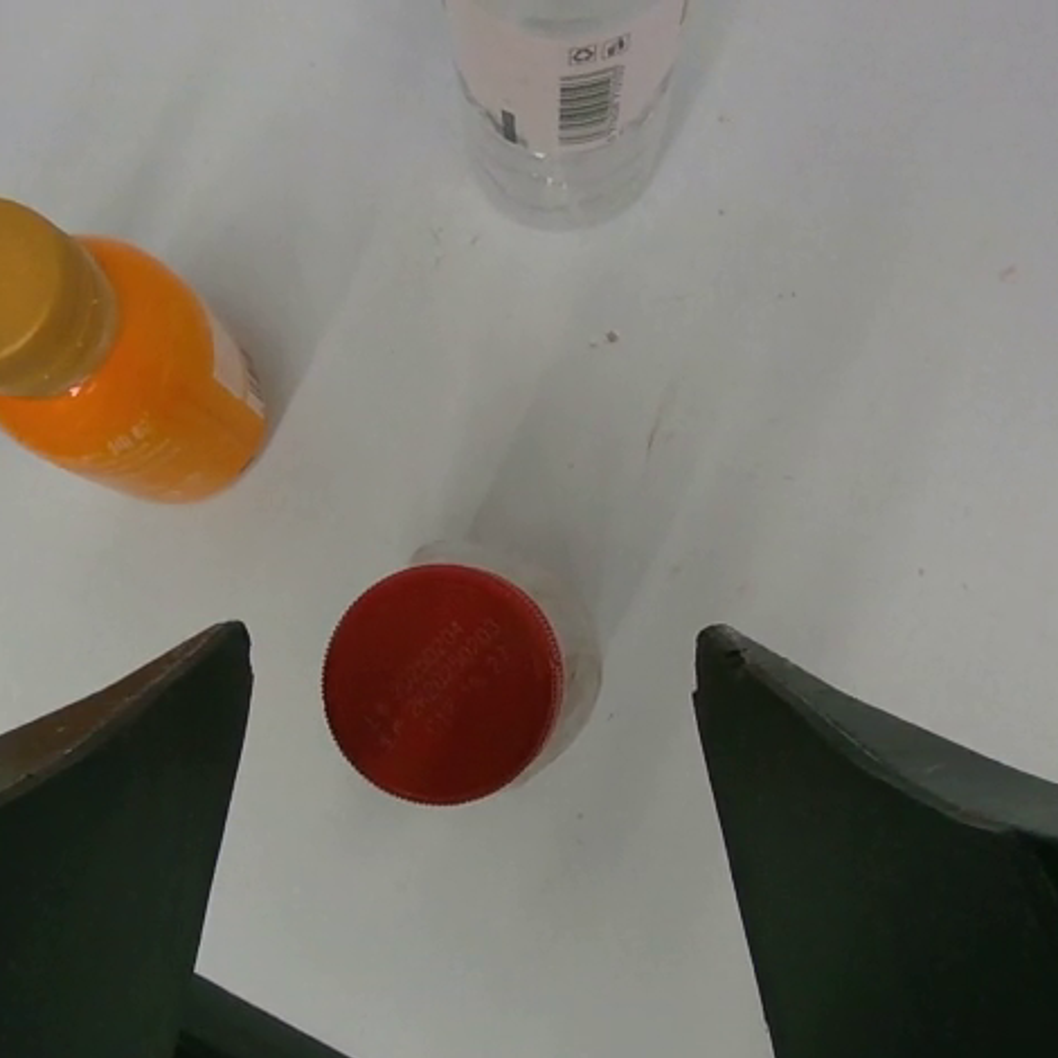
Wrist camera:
**If the wrist camera were rolled a full turn about its viewing axis before the shot, which side of the bottle @ (x=84, y=347) would the red cap @ (x=444, y=680) appear on, right or left?**
right

**If the bottle @ (x=84, y=347) shifted slightly left in the frame, would the horizontal distance between the bottle @ (x=84, y=347) and the red cap @ (x=444, y=680) shrink?**
no

**If the gripper ignored the item closer to the image's top edge, which of the bottle @ (x=84, y=347) or the red cap @ (x=444, y=680) would it pick?**
the red cap

